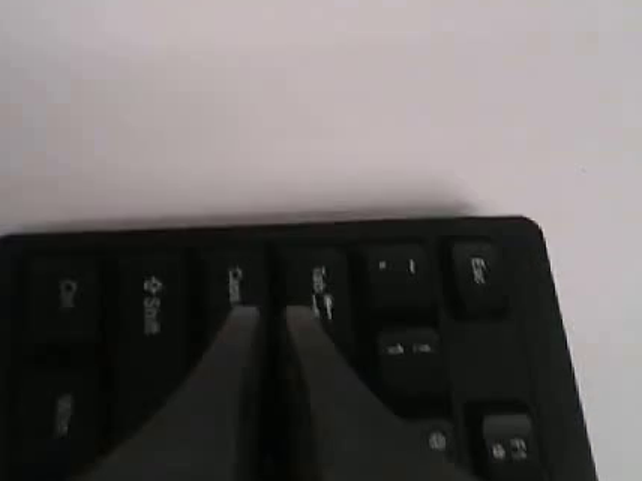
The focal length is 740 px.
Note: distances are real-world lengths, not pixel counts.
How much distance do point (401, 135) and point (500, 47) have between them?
0.150 feet

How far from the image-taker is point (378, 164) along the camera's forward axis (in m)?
0.21

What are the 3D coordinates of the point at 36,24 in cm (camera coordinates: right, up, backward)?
(-8.0, 6.1, -20.1)

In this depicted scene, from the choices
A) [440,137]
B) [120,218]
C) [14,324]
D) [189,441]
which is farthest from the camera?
[440,137]

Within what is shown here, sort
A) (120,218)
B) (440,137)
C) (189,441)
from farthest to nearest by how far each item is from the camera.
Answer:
(440,137) > (120,218) > (189,441)

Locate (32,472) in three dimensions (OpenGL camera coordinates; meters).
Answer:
(-0.059, -0.047, -0.150)

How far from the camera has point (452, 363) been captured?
171mm

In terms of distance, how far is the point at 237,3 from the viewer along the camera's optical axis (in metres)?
0.22

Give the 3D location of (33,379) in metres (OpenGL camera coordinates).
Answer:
(-0.061, -0.030, -0.156)

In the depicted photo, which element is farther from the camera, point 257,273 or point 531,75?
point 531,75

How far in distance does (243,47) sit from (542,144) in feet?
0.30

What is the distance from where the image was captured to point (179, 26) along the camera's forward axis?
0.687ft

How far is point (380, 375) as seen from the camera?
16.6cm

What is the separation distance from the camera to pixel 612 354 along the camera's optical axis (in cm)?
20.2

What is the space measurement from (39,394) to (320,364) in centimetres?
8.5

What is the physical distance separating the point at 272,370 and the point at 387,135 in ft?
0.39

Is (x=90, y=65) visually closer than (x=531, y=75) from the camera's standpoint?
Yes

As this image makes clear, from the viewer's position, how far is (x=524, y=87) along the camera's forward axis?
224 mm

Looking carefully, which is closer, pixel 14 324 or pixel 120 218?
pixel 14 324

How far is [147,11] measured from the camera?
209 millimetres

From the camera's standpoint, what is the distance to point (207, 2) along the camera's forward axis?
21.4 cm

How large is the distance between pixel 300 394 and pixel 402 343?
8.3 cm

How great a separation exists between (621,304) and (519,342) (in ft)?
0.15
